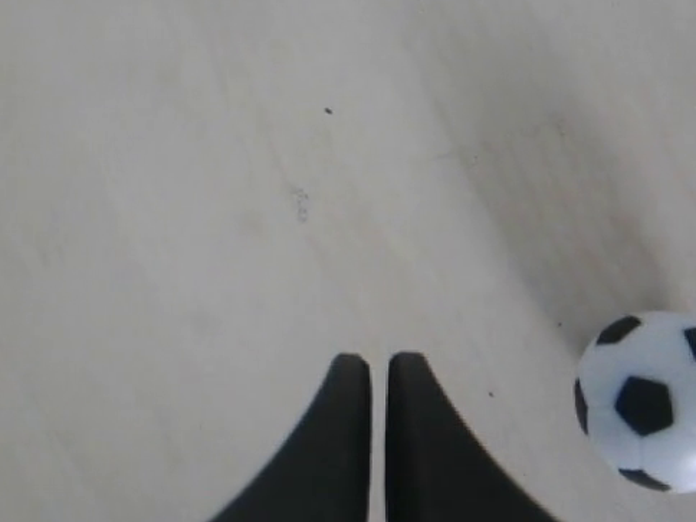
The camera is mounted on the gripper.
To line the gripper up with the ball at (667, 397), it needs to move 2 inches to the right.
